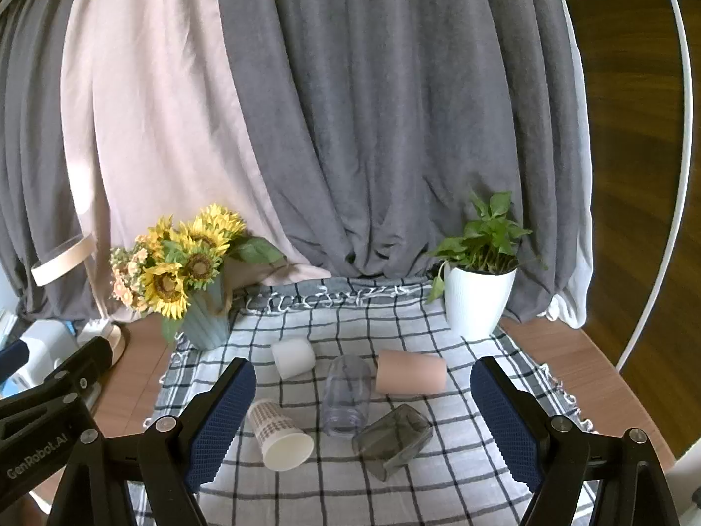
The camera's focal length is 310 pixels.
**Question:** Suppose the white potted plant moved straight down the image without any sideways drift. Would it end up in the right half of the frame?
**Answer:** Yes

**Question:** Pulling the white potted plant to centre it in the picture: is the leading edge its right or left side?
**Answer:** Left

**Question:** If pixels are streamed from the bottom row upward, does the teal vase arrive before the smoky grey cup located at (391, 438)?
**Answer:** No

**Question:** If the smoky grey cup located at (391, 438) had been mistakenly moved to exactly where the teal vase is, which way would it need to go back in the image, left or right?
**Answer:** Right

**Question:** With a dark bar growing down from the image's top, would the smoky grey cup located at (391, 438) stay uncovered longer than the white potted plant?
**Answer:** Yes

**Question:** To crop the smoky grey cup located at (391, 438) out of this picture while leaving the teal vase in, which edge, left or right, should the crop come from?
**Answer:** Right

